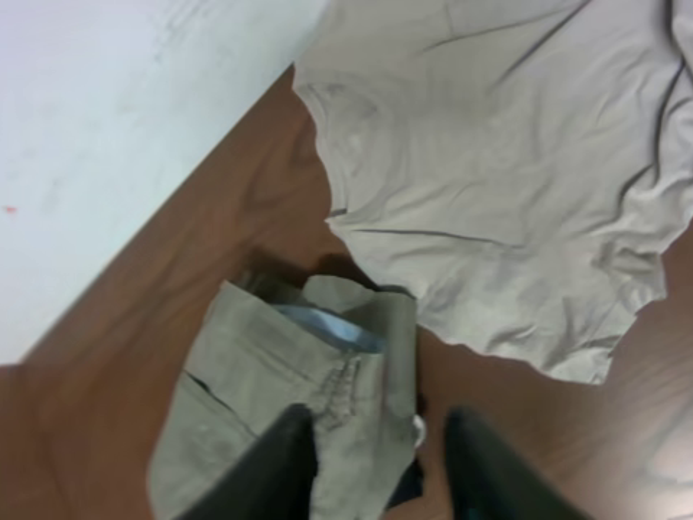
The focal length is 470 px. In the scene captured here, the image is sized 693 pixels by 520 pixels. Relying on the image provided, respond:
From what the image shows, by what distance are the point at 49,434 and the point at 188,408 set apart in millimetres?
426

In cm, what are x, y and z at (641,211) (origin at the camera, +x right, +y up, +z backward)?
(26.0, 4.3, -39.3)

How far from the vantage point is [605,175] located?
0.409 metres

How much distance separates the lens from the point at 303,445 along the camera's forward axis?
3.30 inches

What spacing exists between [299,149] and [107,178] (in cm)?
23.4

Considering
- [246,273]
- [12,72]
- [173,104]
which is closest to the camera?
[12,72]

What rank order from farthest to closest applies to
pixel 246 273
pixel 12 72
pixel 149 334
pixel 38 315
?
pixel 38 315
pixel 149 334
pixel 246 273
pixel 12 72

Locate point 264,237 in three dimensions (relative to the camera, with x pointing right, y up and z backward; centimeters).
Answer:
(-9.9, 2.8, -58.6)

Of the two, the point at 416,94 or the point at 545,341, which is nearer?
the point at 545,341

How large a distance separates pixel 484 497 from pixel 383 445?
1.226ft

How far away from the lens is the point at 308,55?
569 millimetres

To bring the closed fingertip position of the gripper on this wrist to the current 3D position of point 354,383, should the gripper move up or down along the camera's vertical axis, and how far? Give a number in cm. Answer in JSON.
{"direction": "down", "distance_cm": 6.8}

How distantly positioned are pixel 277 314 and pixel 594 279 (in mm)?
297

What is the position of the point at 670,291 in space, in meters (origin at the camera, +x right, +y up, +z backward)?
(0.279, -0.027, -0.381)

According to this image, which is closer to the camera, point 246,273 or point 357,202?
point 357,202

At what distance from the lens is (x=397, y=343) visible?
45.3cm

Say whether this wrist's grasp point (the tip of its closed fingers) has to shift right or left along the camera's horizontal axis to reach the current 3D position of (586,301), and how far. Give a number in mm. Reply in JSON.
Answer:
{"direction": "right", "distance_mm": 213}

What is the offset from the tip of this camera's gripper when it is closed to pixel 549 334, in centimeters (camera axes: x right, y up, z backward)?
(18.4, -3.6, -33.0)

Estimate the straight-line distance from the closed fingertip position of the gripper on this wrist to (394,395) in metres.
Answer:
0.361

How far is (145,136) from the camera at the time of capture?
0.559 meters

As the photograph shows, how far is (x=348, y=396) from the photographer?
1.263ft

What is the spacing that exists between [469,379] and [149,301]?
0.457m

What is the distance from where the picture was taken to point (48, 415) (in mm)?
765

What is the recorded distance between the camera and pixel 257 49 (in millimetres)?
540

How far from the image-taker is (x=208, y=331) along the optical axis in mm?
500

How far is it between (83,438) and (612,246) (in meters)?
0.760

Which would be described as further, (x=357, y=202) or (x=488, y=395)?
(x=357, y=202)
